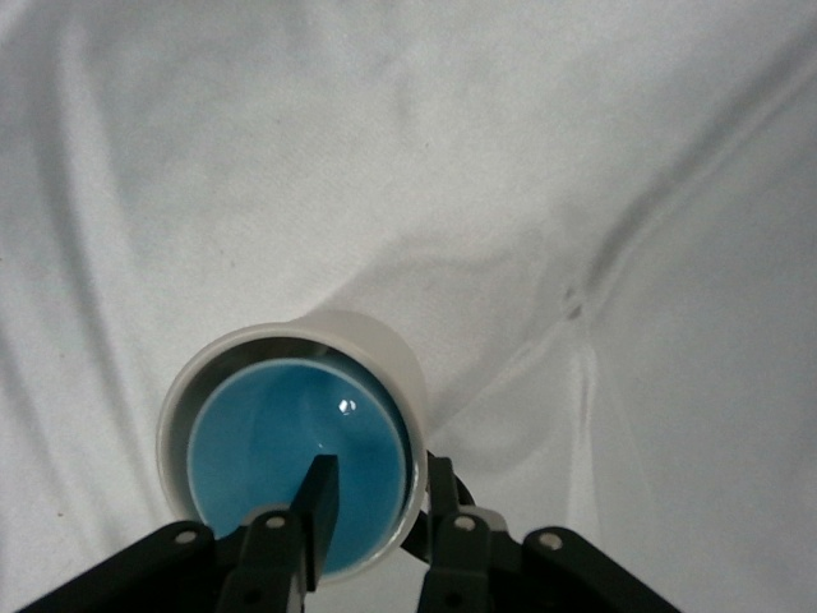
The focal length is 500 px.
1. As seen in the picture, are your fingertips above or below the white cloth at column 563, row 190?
Below.
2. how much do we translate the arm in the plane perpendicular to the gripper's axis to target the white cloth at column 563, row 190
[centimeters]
Right: 8.1 centimeters / up: 11.3 centimeters.
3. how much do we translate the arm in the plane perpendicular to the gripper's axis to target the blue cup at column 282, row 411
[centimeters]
Left: 4.1 centimeters / up: 2.0 centimeters.
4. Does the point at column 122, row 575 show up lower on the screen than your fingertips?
Yes.
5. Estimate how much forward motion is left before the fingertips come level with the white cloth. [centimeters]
7.7 centimeters.
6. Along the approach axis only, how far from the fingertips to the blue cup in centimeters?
3.4 centimeters.
